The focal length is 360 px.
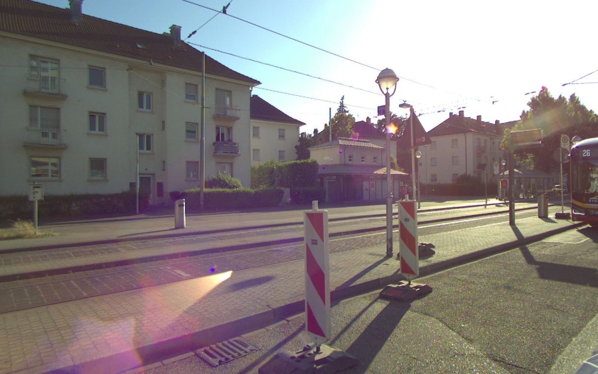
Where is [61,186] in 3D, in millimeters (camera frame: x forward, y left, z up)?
(22428, 14565, 45)

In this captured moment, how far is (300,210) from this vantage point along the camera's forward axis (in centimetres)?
2263

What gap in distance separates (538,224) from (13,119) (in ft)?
86.9

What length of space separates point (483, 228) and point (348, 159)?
25006 millimetres

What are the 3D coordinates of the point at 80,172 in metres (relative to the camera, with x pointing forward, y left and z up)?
(23.08, 13.80, 0.87)

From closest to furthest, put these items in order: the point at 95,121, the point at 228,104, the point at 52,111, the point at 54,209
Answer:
1. the point at 54,209
2. the point at 52,111
3. the point at 95,121
4. the point at 228,104

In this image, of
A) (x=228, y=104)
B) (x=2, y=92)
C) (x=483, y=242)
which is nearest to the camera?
(x=483, y=242)

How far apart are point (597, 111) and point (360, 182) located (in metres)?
46.7

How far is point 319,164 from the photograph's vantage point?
123 feet

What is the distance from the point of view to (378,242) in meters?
9.95

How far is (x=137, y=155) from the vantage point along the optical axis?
25.9 meters

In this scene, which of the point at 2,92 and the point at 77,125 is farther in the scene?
the point at 77,125

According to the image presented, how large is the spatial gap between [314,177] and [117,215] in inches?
637

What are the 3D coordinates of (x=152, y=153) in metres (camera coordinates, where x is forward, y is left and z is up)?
(26.56, 10.64, 2.38)

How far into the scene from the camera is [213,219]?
1782cm

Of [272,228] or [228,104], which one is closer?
[272,228]

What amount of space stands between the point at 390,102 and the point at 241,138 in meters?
24.3

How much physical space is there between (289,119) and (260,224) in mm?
37749

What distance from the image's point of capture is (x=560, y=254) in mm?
7734

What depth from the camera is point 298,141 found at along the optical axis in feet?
170

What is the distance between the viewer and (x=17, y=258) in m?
8.61

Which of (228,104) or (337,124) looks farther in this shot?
(337,124)

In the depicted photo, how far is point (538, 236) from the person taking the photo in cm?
1032
